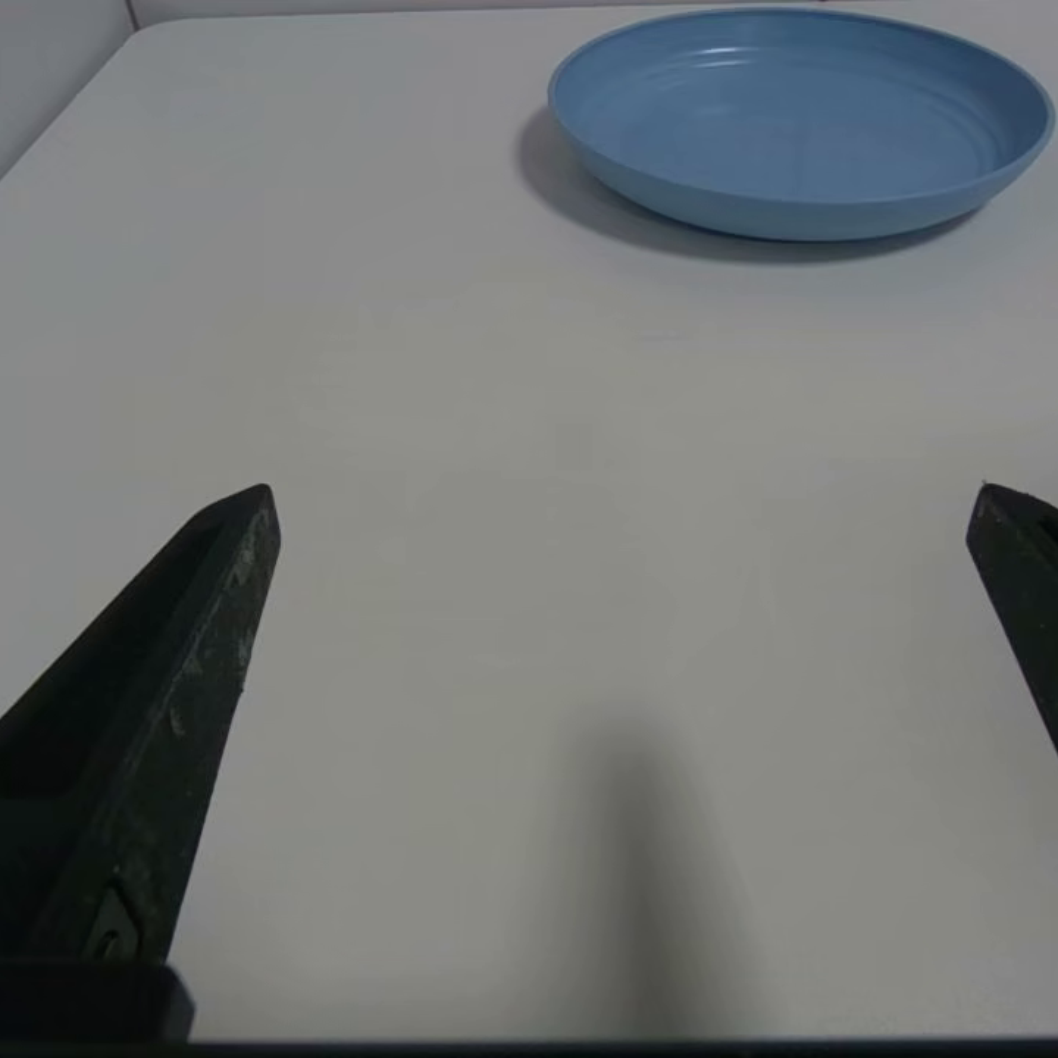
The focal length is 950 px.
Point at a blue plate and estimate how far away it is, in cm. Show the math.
Location: (817, 127)
Edge pixels: (560, 124), (1052, 124)
Size in pixels = 1052 - 560 = 492 px
Real size ≈ 19.3 cm
Distance from the camera = focal length · real size / size in pixels = 950 · 19.3 / 492 = 37.3 cm
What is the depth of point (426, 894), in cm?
18.2
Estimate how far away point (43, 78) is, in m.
0.435
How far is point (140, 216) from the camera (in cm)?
38.2
